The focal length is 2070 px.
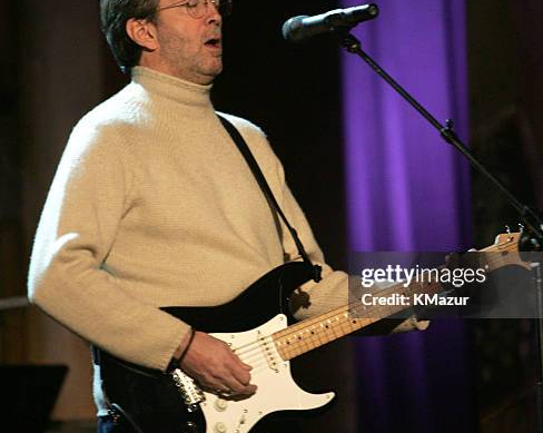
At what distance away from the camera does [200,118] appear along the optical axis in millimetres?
5136

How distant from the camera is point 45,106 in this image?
29.4 ft

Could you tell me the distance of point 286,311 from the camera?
483 centimetres

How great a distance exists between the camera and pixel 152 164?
15.6 ft

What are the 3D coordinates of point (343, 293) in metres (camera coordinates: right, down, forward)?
(0.18, 0.19, 5.16)

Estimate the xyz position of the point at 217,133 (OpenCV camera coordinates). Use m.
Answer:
(-0.14, -0.21, 5.19)

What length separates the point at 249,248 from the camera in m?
4.85

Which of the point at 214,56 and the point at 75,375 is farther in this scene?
the point at 75,375

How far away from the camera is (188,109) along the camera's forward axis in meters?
5.10

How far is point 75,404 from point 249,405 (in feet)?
14.2

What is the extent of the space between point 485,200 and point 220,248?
252 cm

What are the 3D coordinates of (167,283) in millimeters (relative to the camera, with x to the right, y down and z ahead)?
(-233, 150, 4637)

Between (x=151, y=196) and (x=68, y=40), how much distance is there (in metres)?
4.33

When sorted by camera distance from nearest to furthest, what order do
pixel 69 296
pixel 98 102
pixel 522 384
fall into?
pixel 69 296, pixel 522 384, pixel 98 102

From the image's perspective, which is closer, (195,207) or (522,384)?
(195,207)

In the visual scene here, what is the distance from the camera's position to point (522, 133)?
276 inches

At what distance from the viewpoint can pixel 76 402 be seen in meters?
8.84

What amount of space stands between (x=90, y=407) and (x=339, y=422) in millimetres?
1497

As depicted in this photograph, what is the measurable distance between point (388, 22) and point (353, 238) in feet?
2.66

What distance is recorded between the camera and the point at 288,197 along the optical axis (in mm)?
5421

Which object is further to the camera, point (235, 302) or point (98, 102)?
point (98, 102)

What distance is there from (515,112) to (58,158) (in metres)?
2.57

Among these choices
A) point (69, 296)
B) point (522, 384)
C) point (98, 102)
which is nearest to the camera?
point (69, 296)
